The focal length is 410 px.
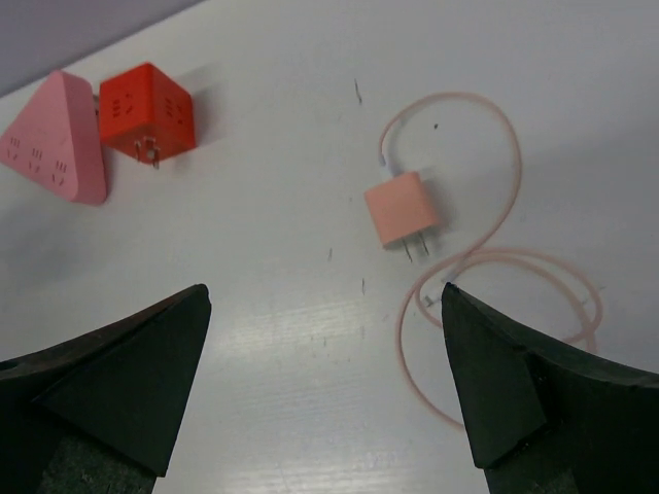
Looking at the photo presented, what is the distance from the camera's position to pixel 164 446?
0.372 feet

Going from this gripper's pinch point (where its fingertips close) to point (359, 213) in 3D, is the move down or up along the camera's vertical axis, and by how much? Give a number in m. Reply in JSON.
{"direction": "up", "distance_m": 0.043}

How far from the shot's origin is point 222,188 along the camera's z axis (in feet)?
1.197

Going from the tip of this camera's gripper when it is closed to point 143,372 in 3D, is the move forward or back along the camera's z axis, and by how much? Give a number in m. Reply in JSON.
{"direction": "back", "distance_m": 0.048}

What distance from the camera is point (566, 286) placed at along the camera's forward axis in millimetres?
260

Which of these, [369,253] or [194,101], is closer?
[369,253]

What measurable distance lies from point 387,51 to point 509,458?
32.3 cm

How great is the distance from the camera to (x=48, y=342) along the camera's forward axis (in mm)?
401

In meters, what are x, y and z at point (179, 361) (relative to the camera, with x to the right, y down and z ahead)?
(-0.048, 0.036, 0.123)

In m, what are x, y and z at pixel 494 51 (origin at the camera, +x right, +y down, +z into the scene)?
(0.119, -0.147, 0.305)

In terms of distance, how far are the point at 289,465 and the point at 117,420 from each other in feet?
0.794

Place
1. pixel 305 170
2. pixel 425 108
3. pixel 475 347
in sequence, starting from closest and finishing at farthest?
pixel 475 347, pixel 425 108, pixel 305 170

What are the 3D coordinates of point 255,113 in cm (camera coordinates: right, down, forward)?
(-7.5, -12.0, 36.9)

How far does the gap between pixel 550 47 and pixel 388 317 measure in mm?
229

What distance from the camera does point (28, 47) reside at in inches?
17.28

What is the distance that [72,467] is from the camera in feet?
0.251

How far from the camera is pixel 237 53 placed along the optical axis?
0.390 meters

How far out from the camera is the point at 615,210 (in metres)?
0.259

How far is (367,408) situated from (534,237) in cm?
16.6

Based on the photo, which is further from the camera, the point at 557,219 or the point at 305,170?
the point at 305,170

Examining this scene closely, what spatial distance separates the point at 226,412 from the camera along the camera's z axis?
32.3cm

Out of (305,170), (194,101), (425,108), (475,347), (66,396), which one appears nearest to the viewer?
(66,396)

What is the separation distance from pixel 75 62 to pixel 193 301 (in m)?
0.484

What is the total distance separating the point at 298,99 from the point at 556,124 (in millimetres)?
207

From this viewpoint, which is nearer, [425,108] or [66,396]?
[66,396]

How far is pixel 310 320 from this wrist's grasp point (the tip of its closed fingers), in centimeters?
17.0

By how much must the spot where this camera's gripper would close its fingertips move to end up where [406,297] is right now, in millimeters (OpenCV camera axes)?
(55, 20, 144)
